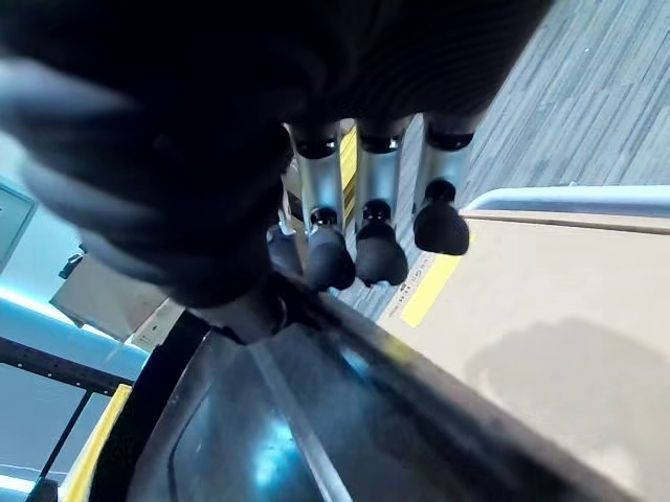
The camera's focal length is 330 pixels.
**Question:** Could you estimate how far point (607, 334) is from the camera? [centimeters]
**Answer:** 21.7 centimeters

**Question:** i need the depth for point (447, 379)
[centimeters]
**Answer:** 9.2 centimeters

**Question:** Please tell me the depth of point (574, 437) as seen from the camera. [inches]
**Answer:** 7.9 inches

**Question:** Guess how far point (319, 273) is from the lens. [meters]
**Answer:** 0.107 meters

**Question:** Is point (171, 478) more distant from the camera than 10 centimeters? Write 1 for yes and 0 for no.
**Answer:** 1

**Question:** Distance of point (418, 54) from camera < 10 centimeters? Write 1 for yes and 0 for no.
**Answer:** 1

